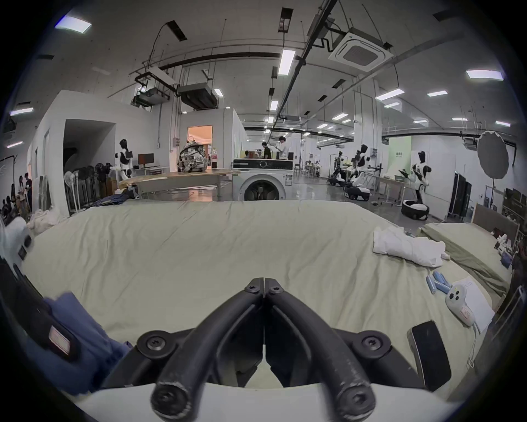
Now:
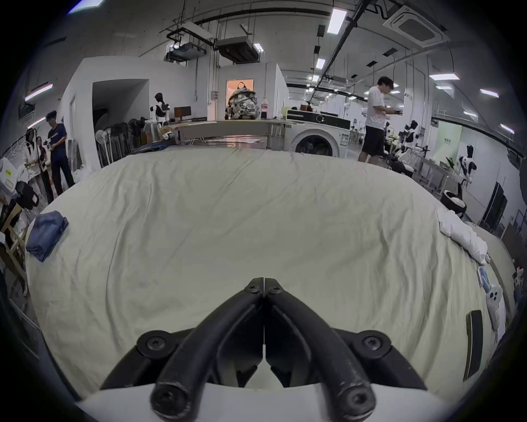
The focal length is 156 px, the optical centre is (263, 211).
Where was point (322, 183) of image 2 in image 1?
[246, 232]
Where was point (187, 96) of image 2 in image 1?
[151, 142]
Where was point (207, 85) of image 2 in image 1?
[170, 132]
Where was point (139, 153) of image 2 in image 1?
[101, 205]
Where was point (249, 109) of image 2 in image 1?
[198, 162]
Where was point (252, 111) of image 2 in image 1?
[200, 164]
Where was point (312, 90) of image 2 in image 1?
[269, 131]
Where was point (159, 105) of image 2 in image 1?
[123, 152]
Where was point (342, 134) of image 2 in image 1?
[286, 175]
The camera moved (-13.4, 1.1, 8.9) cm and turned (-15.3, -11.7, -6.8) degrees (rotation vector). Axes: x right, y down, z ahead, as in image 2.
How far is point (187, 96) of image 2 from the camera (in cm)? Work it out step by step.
Match in image 1: (151, 142)
Lens distortion: too large to triangulate
Depth ~ 441.0 cm
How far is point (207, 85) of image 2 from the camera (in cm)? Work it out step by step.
Match in image 1: (170, 132)
Lens distortion: too large to triangulate
Depth ~ 436.5 cm
